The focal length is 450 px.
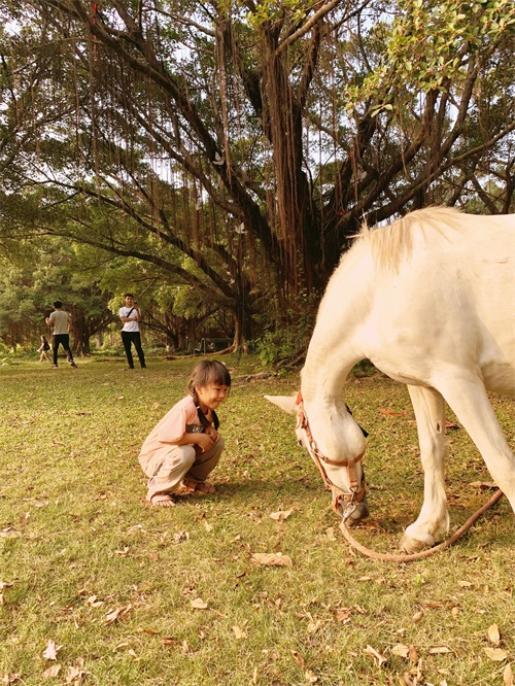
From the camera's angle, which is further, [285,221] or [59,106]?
[59,106]

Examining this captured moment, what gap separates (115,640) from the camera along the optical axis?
1.76m

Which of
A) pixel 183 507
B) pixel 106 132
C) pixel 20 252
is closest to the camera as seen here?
pixel 183 507

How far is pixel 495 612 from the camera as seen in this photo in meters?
1.85

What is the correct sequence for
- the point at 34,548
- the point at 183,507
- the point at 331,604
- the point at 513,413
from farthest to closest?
the point at 513,413 > the point at 183,507 > the point at 34,548 > the point at 331,604

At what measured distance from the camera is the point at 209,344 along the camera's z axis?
2106cm

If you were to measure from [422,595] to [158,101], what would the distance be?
791 centimetres

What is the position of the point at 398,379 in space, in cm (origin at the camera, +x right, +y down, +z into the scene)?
(73, 19, 233)

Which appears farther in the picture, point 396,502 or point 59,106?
point 59,106

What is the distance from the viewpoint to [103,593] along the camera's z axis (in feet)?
6.83

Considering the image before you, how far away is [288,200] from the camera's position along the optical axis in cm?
634

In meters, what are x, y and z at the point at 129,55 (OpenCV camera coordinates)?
(-1.76, -3.96, 6.20)

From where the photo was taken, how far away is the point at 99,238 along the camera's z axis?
12.8 metres

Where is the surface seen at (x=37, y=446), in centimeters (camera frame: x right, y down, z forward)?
(-221, 104, 453)

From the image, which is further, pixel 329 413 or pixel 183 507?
pixel 183 507

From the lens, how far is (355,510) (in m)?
2.50

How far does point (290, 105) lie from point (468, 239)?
14.6 feet

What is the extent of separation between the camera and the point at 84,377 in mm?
9633

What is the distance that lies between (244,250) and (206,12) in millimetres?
4143

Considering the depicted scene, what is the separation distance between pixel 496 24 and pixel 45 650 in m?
4.57

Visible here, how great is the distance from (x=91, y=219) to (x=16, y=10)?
5898mm

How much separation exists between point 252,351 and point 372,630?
9.17 metres

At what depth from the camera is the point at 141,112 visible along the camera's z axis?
7438 mm
